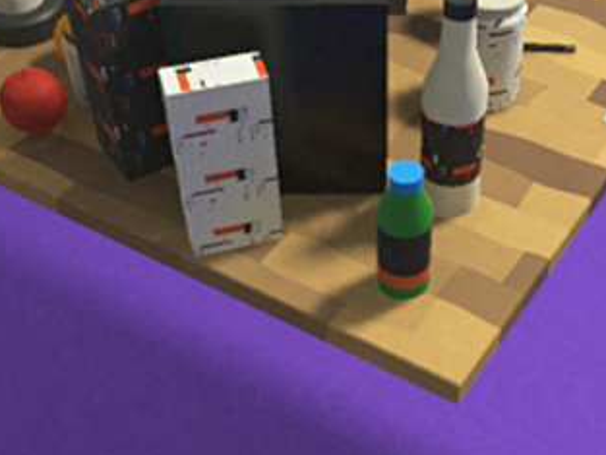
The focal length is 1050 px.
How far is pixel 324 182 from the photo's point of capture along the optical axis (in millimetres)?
1063

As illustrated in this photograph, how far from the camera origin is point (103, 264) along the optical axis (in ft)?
7.59

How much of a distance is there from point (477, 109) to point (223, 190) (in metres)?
0.24

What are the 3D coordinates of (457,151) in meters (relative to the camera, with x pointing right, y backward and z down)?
(0.145, -0.982, -0.071)

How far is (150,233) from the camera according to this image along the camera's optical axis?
104.6 cm

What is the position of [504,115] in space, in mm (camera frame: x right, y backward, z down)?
(222, -1155, -124)

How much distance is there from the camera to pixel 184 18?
94.0 cm

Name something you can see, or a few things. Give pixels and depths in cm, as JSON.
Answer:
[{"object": "box", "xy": [223, 151], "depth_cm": 94.1}, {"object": "bottle", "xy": [454, 111], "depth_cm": 95.0}]

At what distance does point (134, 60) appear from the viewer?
1.02m

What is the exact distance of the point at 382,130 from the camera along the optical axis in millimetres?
1014

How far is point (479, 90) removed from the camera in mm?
947

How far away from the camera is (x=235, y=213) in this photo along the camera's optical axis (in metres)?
0.99
